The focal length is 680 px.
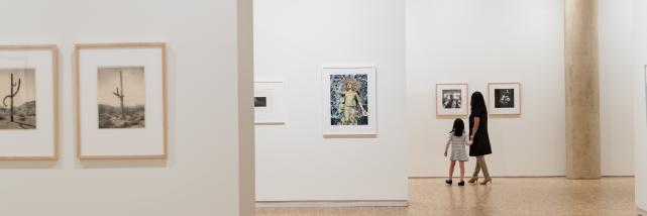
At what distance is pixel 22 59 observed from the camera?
6.15m

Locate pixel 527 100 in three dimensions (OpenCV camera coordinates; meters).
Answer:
(6.13, -0.23, 20.36)

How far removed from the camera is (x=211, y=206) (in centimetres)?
617

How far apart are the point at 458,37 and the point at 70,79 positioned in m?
15.5

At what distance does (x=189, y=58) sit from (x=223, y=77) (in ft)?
1.16

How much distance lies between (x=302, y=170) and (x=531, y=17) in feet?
32.7

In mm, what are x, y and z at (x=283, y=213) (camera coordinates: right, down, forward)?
(-798, 2084, 13375)

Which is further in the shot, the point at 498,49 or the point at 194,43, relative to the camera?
the point at 498,49

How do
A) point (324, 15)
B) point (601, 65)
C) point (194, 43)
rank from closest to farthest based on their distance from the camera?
point (194, 43) → point (324, 15) → point (601, 65)

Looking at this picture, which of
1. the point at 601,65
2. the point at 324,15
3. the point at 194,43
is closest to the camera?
the point at 194,43

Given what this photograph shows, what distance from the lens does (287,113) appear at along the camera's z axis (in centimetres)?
1414

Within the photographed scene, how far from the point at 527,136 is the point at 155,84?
16266mm

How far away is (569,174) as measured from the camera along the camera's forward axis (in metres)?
19.8

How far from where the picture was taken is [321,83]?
14.1 m

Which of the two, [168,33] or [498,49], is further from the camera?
[498,49]

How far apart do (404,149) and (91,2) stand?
345 inches

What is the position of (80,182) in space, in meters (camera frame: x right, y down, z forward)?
(-2.22, 0.68, 6.18)

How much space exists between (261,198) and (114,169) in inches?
321

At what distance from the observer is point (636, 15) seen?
12.2 meters

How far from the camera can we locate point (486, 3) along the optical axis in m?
20.2

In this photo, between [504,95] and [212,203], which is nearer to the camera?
[212,203]

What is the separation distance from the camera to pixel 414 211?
13312 mm

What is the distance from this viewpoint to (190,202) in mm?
6168
